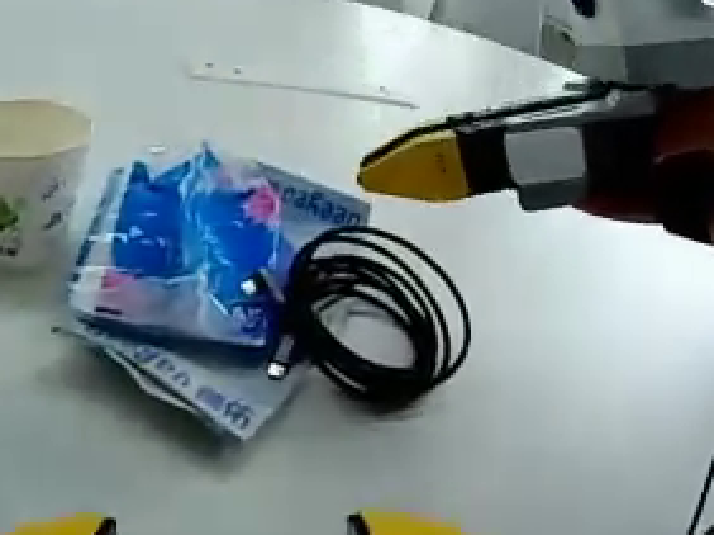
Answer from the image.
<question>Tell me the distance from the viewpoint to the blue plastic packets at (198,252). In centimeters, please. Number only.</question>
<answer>24.9</answer>
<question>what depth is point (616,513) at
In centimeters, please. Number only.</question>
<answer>27.6</answer>
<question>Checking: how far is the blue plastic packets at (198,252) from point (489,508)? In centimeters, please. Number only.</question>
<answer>19.6</answer>
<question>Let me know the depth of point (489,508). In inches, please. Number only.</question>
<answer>9.9</answer>
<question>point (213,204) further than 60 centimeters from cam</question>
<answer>Nope.</answer>
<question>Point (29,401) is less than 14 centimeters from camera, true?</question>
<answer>Nope.</answer>
